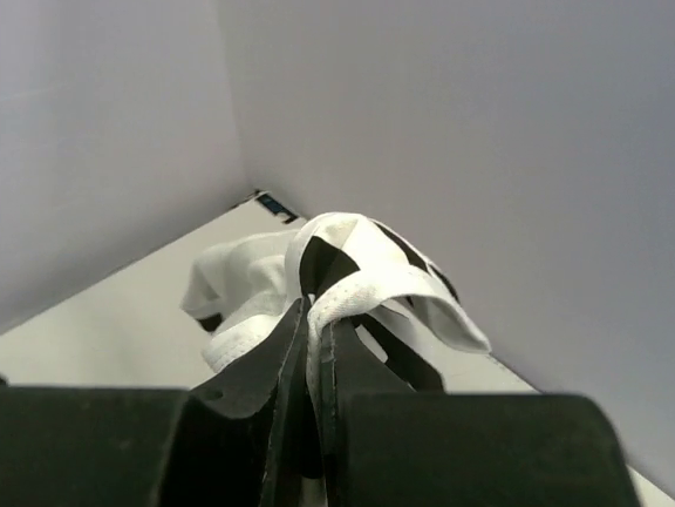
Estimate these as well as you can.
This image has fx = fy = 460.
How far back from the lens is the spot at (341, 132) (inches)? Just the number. 28.0
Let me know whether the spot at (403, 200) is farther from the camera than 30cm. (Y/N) Y.
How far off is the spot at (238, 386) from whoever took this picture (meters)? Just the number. 0.078
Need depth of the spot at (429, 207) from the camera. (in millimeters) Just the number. 652
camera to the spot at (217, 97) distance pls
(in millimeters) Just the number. 863
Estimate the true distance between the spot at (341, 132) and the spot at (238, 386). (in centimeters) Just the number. 66.9
